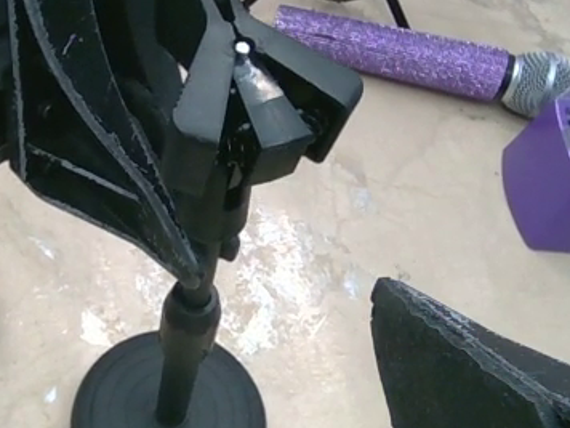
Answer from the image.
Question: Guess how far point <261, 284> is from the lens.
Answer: 45.6 centimeters.

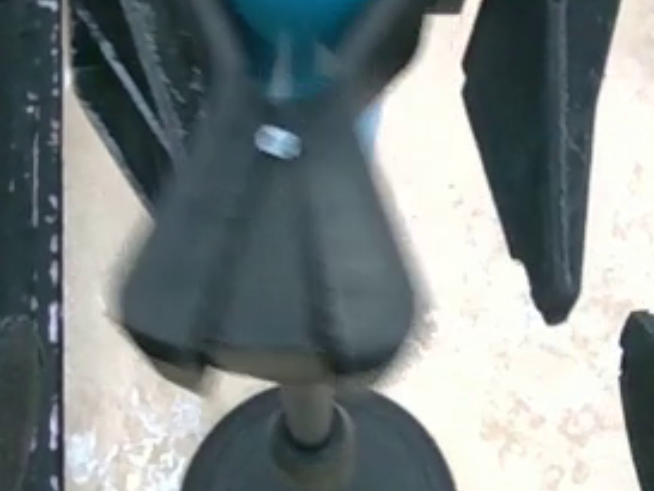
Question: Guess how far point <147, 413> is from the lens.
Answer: 43.2 centimeters.

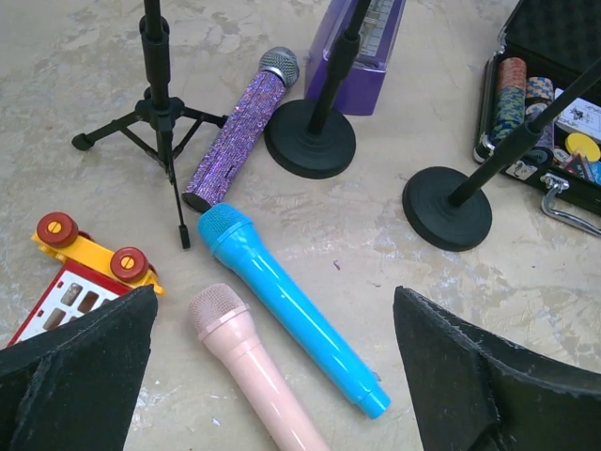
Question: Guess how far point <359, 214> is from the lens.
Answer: 45.2 centimeters.

